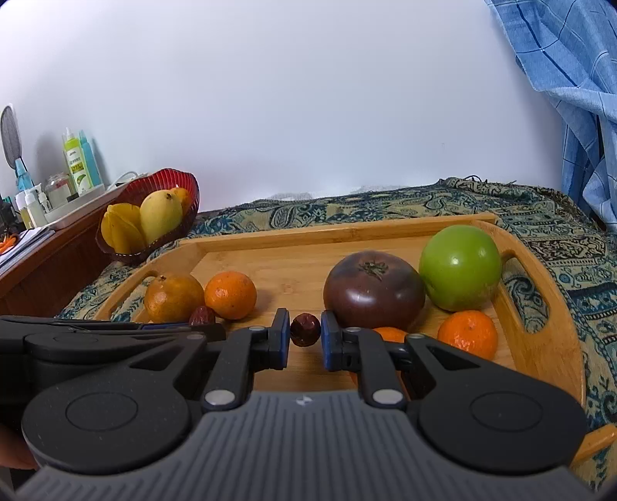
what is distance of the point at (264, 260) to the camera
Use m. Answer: 0.302 m
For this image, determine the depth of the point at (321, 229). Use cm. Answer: 30.7 cm
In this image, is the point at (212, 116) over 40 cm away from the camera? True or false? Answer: True
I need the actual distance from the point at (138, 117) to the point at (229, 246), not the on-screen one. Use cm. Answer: 53.3 cm
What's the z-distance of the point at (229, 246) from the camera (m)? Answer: 0.339 m
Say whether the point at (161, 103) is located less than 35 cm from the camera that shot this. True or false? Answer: False
